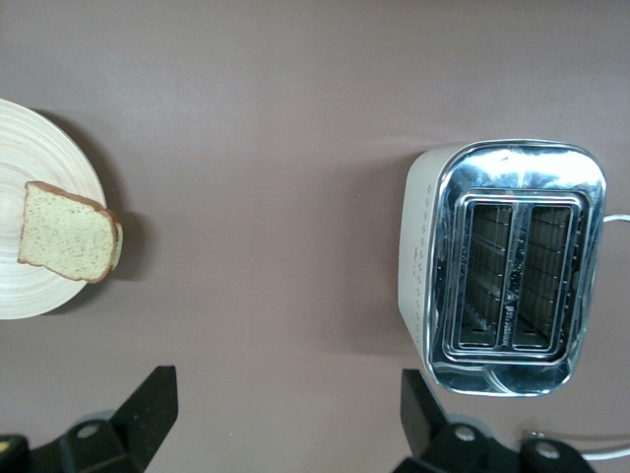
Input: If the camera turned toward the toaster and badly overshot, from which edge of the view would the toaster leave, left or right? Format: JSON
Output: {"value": "left"}
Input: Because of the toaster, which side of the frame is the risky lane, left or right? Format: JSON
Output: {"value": "right"}
